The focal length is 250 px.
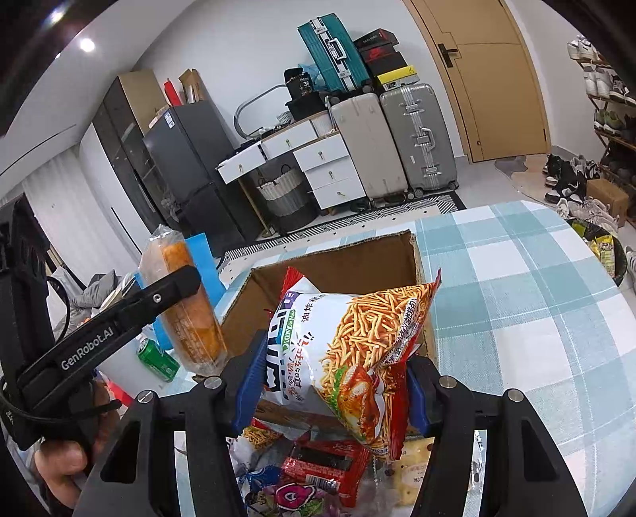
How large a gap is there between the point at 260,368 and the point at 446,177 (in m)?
1.815

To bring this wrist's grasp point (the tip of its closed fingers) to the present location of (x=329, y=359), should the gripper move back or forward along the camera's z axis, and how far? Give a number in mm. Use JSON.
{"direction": "back", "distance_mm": 41}

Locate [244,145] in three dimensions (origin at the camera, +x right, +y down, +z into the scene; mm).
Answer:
(-699, -1059, 1708)

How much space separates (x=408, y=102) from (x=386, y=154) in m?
0.417

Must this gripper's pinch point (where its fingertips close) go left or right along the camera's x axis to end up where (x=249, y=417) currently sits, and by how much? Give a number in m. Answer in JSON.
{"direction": "left", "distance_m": 0.029}

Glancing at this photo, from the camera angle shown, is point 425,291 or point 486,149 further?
point 486,149

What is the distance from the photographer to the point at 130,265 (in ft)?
9.299

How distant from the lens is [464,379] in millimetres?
192

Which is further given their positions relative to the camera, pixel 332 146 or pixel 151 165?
pixel 151 165

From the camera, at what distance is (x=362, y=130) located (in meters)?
1.432

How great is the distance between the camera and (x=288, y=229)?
6.698 ft

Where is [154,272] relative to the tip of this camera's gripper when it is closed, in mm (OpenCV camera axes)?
(-122, -38, 8)

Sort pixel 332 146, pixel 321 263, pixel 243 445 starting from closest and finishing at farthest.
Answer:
pixel 243 445
pixel 321 263
pixel 332 146

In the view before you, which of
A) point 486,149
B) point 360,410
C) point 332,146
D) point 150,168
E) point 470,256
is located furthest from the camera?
point 150,168

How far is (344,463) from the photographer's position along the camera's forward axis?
0.156 metres

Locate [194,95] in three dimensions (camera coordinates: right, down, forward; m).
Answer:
(-1.373, -1.818, 1.678)

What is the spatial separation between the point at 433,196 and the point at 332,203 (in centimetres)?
78.0

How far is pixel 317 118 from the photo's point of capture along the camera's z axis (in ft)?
4.814

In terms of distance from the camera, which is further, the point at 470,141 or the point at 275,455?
the point at 470,141

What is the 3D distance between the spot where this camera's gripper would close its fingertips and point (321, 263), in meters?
0.149

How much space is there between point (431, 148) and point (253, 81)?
172.4 cm

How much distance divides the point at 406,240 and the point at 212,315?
0.185m

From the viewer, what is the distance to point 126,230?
102.91 inches

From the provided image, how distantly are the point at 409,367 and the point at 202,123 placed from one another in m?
2.536

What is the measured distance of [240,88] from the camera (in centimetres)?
173.2

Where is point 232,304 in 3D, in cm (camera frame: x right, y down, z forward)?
(-10.8, 3.2, 25.6)

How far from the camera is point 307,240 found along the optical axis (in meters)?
1.803
